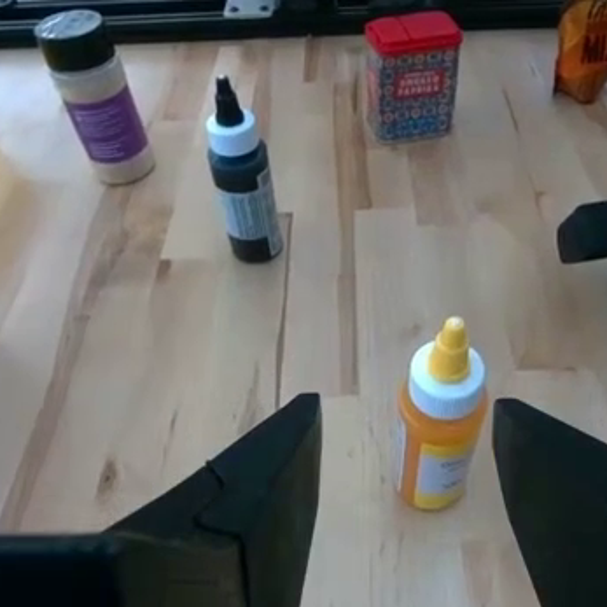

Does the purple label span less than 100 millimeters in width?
Yes.

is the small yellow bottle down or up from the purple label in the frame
Down.

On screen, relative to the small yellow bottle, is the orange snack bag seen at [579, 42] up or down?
Up.

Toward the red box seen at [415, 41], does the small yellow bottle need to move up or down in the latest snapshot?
Up.

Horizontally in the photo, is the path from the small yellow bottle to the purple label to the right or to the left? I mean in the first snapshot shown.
Left.

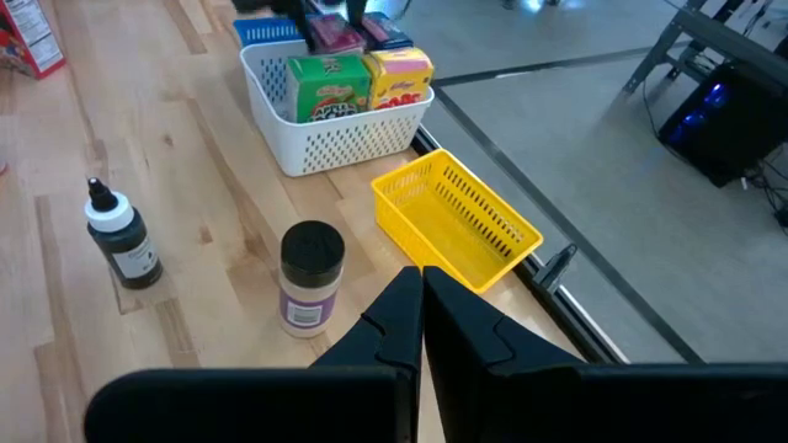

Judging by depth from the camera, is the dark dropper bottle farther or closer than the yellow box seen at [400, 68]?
Closer.

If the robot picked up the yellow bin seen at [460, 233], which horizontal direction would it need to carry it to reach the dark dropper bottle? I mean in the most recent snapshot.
Left.

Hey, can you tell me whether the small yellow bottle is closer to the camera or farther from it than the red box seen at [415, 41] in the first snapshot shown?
Closer.

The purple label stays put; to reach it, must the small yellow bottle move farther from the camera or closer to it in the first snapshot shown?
Farther.

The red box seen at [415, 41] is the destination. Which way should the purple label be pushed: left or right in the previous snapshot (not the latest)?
Right.

